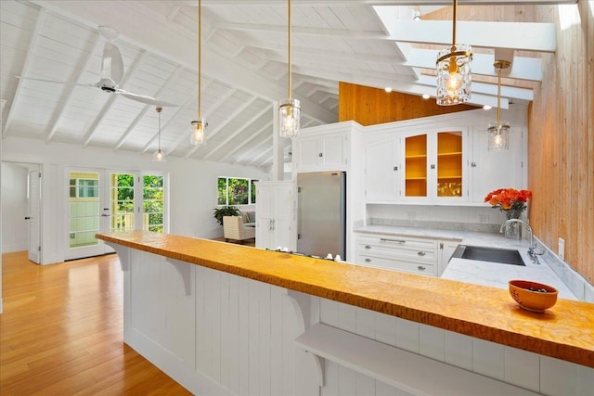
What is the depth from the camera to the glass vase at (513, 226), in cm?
278.2
